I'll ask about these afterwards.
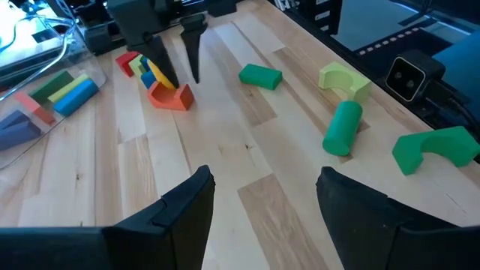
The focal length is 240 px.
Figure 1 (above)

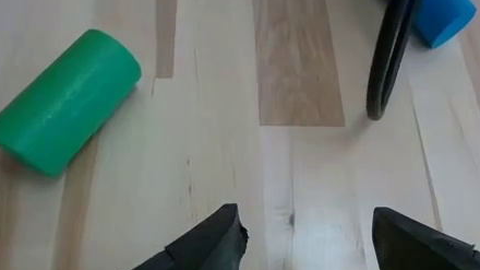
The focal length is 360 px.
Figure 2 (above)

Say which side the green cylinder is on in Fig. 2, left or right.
left
